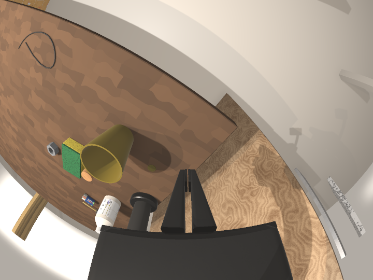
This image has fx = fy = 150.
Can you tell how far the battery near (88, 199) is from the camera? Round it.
Around 44 cm.
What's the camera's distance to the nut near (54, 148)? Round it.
Around 33 cm.
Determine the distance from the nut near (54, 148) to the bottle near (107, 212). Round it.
Around 26 cm.
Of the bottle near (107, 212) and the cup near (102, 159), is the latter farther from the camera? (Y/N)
N.
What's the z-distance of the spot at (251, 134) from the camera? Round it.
Around 59 cm.
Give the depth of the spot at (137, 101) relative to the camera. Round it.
Around 28 cm.
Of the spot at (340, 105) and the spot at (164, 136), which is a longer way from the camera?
The spot at (340, 105).
